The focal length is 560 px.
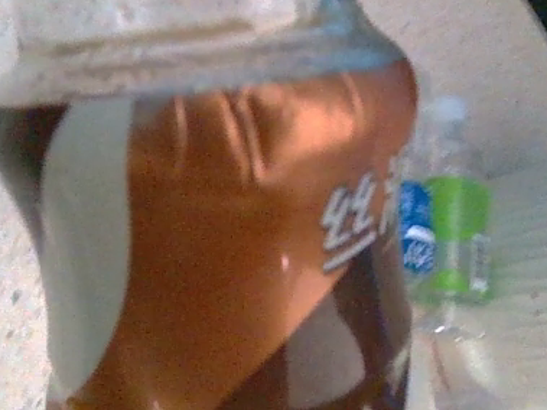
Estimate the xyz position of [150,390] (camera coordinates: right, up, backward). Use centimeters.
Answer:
(-1.2, -1.9, -5.5)

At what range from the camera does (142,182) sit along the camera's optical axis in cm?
5.2

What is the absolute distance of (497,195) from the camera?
0.408m

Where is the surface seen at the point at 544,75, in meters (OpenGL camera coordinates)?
(0.268, 0.127, -0.573)

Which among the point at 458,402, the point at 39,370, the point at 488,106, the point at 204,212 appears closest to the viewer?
the point at 204,212

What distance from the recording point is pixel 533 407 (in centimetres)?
34.7

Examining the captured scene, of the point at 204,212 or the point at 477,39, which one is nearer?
the point at 204,212

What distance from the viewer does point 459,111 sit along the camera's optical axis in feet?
1.283

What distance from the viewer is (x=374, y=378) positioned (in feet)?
0.194

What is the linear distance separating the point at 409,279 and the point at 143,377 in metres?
0.275

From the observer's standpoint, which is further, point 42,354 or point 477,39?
point 477,39

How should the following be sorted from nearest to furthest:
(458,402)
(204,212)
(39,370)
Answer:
(204,212) < (39,370) < (458,402)

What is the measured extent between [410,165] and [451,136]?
0.062 m

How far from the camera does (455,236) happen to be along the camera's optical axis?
342 mm

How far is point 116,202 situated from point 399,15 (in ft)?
1.397

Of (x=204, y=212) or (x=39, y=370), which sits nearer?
(x=204, y=212)

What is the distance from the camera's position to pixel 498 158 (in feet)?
1.622

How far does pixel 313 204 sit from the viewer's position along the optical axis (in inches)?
2.16

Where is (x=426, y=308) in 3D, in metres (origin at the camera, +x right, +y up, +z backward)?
(0.091, -0.062, -0.335)

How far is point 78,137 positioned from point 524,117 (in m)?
0.548

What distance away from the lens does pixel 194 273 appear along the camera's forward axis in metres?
0.053
